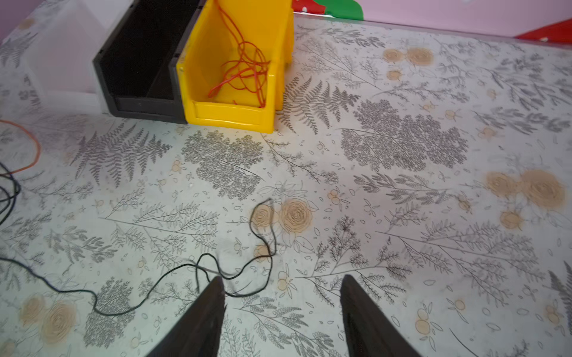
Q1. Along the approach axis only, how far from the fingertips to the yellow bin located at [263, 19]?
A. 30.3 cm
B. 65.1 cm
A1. A.

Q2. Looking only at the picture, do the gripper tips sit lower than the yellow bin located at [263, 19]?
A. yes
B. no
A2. A.

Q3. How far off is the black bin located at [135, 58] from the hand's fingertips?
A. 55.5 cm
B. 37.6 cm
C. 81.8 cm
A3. B.

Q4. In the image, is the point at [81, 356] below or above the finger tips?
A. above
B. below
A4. B.

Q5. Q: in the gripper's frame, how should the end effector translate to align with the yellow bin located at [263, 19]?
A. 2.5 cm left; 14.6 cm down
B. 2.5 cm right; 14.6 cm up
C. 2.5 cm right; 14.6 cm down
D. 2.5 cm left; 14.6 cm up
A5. D.

